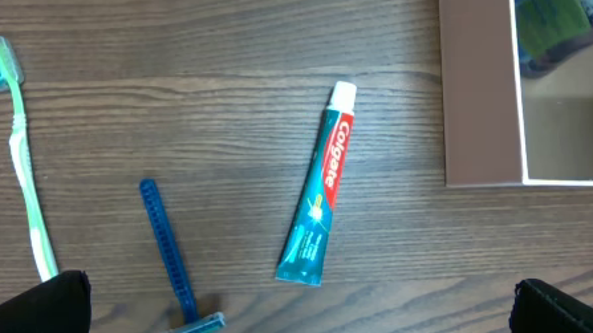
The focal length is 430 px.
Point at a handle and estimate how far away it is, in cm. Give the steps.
Position in the image: (174, 264)
Opposite edges: (145, 179), (192, 321)
Size in the image = sqrt((192 - 145)**2 + (321 - 179)**2) = 150 px
Physical size ~ 10.4 cm
Depth = focal length * physical size / size in the image = 430 * 10.4 / 150 = 29.8 cm
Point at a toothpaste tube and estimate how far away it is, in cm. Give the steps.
Position in the image: (300, 264)
Opposite edges: (297, 281), (338, 81)
Size in the image = sqrt((338 - 297)**2 + (281 - 81)**2) = 204 px
Physical size ~ 14.5 cm
Depth = focal length * physical size / size in the image = 430 * 14.5 / 204 = 30.6 cm
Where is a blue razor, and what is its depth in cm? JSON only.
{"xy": [198, 327], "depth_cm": 28.6}
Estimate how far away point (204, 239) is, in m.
0.309
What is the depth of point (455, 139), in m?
0.311
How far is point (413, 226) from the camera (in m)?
0.320
